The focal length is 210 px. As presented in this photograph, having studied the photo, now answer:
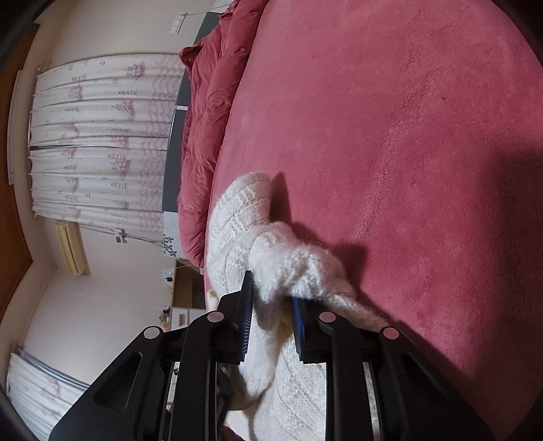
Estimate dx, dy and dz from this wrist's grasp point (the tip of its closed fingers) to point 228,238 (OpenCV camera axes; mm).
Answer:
(-35, -27, 28)

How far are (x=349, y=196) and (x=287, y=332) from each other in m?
0.081

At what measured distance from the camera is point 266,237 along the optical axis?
126 mm

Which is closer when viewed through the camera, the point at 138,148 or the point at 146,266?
the point at 138,148

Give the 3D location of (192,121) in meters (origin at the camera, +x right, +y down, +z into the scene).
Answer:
(-0.533, -0.701, 1.196)

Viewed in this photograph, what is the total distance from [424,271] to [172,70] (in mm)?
1917

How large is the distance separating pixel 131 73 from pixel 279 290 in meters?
2.003

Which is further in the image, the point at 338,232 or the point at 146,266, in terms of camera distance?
the point at 146,266

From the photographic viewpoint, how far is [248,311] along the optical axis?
86 mm

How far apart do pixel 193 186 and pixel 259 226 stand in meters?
0.960

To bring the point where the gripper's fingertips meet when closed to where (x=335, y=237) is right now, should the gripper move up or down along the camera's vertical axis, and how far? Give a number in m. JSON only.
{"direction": "up", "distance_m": 0.030}

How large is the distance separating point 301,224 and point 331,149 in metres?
0.058

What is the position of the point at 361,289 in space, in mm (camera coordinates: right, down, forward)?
(43, 30, 91)

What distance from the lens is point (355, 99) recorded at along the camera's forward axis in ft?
0.336

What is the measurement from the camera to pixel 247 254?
5.18 inches

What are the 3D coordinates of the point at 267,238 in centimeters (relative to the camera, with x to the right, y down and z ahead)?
(-0.3, 0.7, 12.5)

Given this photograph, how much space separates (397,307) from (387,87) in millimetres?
107

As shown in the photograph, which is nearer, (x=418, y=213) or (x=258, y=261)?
(x=418, y=213)

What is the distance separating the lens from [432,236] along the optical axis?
0.060 metres

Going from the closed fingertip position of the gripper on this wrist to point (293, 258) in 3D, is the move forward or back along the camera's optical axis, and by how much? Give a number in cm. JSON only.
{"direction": "back", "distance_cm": 3.1}

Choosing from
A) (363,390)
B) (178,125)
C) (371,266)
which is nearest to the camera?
(363,390)

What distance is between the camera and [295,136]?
0.177 m

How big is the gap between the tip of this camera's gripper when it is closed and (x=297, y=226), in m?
0.050

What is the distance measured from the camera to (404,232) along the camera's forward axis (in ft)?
0.240

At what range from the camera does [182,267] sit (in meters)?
2.171

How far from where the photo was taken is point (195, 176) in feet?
3.216

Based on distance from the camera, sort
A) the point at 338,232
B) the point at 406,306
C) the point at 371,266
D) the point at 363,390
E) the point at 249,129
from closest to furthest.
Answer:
the point at 363,390
the point at 406,306
the point at 371,266
the point at 338,232
the point at 249,129
